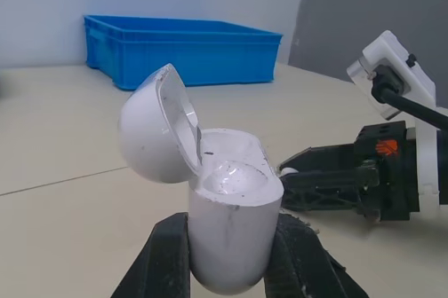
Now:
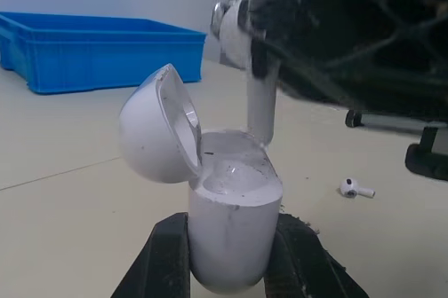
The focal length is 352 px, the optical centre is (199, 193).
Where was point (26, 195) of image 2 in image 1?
[124, 180]
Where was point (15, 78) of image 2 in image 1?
[101, 76]
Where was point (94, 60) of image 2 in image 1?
[175, 59]
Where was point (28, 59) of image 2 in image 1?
[117, 58]
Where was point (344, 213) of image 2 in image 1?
[436, 216]
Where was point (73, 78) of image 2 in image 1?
hidden
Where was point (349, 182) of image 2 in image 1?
hidden
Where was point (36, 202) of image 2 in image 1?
[134, 186]
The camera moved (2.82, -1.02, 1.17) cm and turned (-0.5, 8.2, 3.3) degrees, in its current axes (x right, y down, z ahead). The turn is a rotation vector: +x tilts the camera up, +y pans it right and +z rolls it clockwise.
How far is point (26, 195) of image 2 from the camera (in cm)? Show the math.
Match in image 1: (124, 180)
Lens distortion: small
With the camera's turn undone = (124, 180) rotated by (0.5, -8.2, -3.3) degrees = (69, 182)
Disparity in x = 69 − 26 = 43 px
Pixels from centre = 69 − 199 = -130 px
Depth = (focal length × move right − pixels from centre × move ahead) ÷ disparity = (352 × 2.82 − (-130) × 1.17) ÷ 43 = (992.64 − (-152.1)) ÷ 43 = 1144.74 ÷ 43 = 26.6 cm
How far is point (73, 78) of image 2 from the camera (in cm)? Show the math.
Match in image 1: hidden, so can't triangulate
Estimated depth ≈ 48.6 cm
